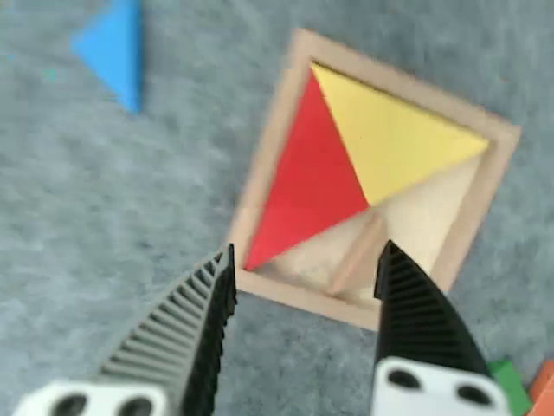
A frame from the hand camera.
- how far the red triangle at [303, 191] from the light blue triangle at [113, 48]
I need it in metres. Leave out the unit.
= 0.100
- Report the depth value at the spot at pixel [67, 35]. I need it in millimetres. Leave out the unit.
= 164
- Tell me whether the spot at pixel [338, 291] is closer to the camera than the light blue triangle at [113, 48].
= No
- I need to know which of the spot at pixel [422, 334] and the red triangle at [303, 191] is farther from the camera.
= red triangle at [303, 191]
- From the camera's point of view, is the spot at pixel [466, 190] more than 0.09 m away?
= Yes
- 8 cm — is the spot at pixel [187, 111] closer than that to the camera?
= No
